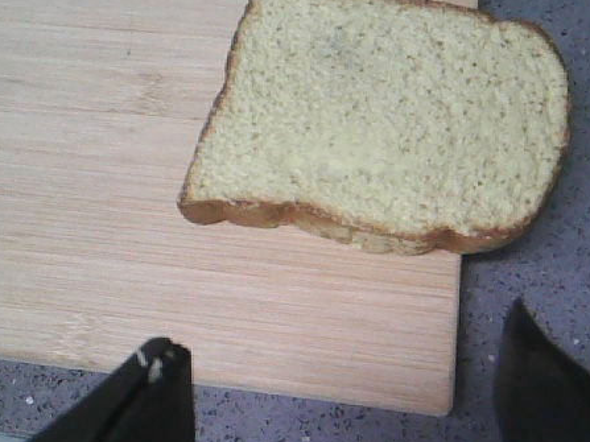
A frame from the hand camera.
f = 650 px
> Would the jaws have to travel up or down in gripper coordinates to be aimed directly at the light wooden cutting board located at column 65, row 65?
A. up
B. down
A.
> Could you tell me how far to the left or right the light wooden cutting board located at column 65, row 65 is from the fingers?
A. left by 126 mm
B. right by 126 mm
A.
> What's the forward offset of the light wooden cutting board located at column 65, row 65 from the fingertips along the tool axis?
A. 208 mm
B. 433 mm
A.
